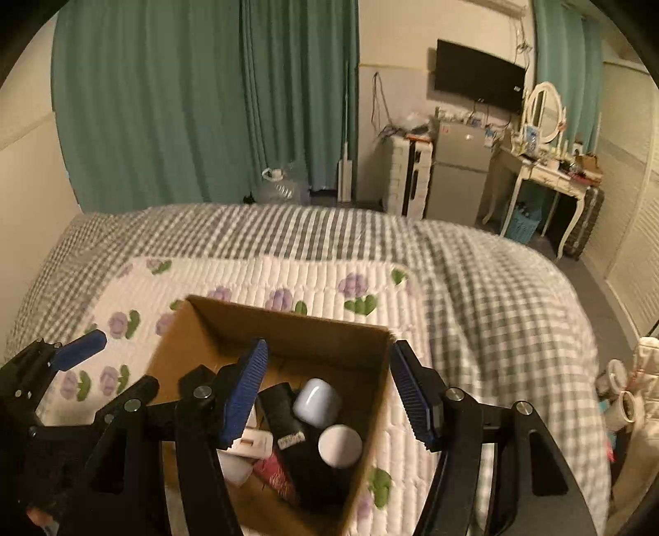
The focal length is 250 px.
- how far is it the earbud case at pixel 317,401 to the spot at 204,145
(1) 0.4 meters
(2) 1.7 meters
(3) 0.8 meters
- 2
- So how far is the white cap at pixel 340,446 from the spot at 228,182?
(1) 0.9 meters
(2) 1.9 meters
- 2
- How far apart are the spot at 370,279 and the spot at 129,175 in real space, point to point?
(1) 1.2 meters
(2) 0.4 meters
(3) 2.1 meters
(4) 0.7 meters
- 1
- Give me the range from the camera to the earbud case at pixel 317,401.
(1) 0.5 meters
(2) 0.7 meters
(3) 0.3 meters
(4) 0.2 meters
- 4
- Which of these two is further from the camera: the spot at 370,279, the white cap at pixel 340,446?
(1) the white cap at pixel 340,446
(2) the spot at 370,279
- 2
